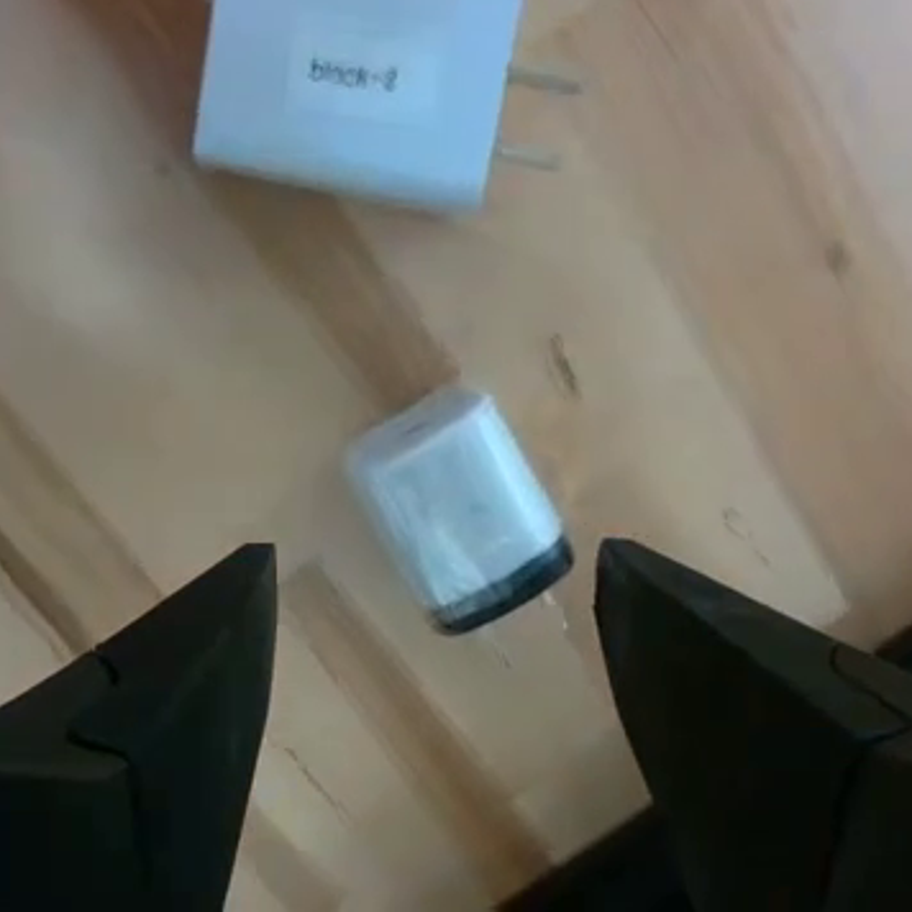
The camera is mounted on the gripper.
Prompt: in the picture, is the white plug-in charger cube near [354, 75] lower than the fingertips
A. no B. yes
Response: A

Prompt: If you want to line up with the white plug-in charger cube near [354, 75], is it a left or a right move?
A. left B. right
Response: A

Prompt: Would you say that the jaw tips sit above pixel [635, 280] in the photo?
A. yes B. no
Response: B

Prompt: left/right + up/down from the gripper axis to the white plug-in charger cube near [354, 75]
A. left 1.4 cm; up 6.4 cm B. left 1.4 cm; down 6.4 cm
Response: A

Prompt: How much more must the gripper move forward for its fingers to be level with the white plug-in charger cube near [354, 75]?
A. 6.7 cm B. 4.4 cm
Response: B

